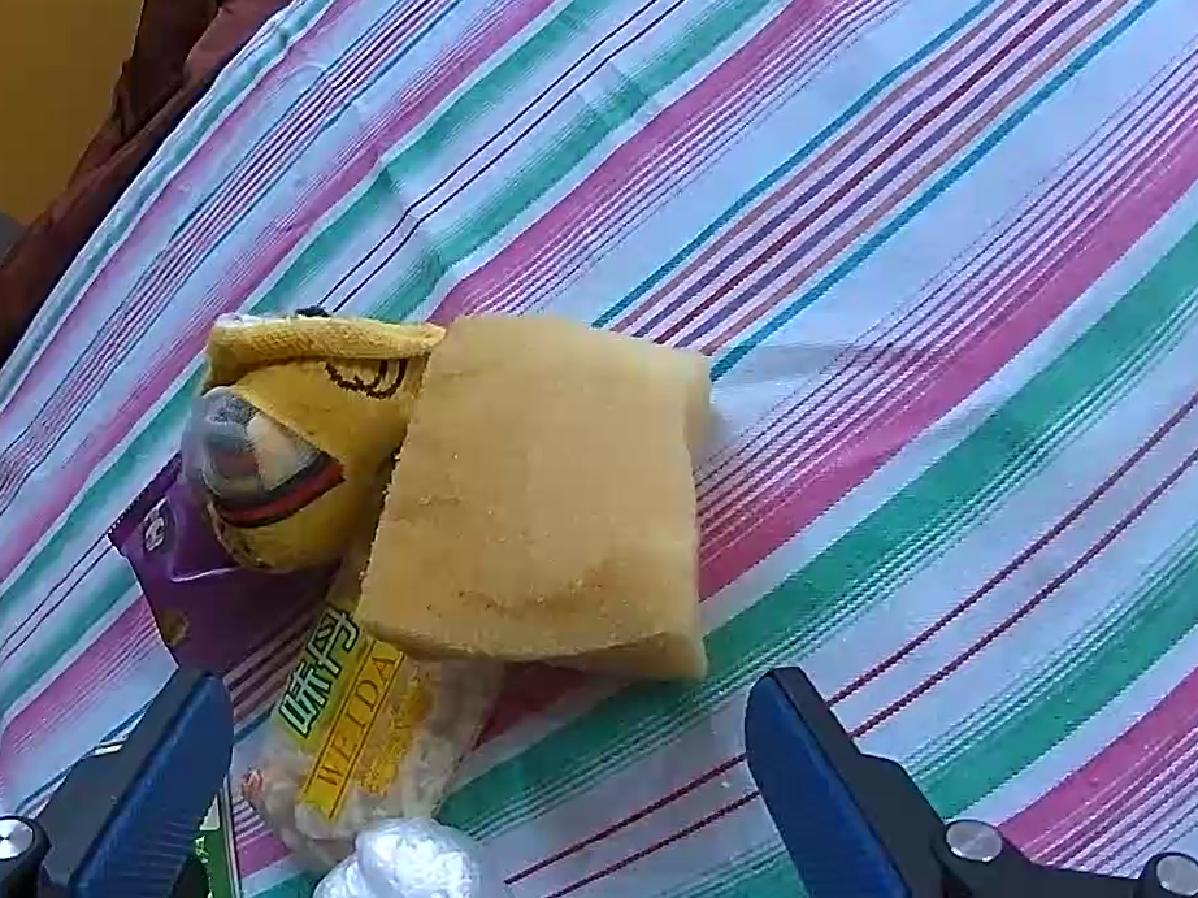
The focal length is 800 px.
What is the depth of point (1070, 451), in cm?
12.0
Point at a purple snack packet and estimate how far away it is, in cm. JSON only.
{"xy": [212, 606], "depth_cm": 21.2}
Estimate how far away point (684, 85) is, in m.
0.195
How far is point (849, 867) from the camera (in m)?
0.075
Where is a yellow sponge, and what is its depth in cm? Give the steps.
Position in the image: (543, 507)
Edges: (391, 477), (695, 506)
Size in the image = sqrt((695 - 391)^2 + (506 - 477)^2) = 305 px
True size: about 5.4 cm
Depth = focal length * true size / size in the image = 800 * 5.4 / 305 = 14.2 cm
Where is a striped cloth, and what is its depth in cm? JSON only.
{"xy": [1006, 25], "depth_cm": 14.4}
